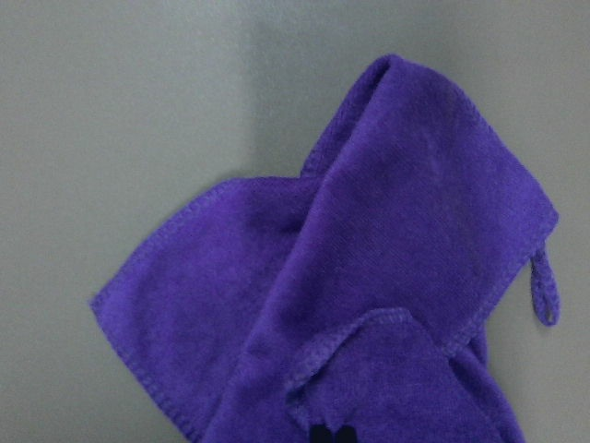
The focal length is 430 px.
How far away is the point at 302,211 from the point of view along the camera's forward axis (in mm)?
171

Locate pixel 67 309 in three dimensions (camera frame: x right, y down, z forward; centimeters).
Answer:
(-9.4, 3.7, 17.6)

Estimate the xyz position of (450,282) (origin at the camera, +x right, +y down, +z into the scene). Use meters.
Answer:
(0.062, 0.025, 0.172)

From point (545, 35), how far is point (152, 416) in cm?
23.7

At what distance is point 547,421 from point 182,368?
15.8 centimetres

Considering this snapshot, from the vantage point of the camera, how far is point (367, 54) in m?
0.185

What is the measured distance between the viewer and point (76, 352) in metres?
0.175

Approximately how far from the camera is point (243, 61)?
18.2 cm

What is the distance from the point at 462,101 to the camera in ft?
0.578

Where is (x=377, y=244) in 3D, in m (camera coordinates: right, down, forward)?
(0.032, 0.010, 0.170)

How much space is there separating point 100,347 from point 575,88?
234 mm

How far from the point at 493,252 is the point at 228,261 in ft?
0.359

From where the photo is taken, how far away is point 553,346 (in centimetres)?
18.5

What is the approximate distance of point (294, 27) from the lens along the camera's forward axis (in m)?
0.184

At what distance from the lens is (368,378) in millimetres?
157

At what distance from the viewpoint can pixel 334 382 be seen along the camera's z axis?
0.159 metres

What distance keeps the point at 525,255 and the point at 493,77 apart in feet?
0.258

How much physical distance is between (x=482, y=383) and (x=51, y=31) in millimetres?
231
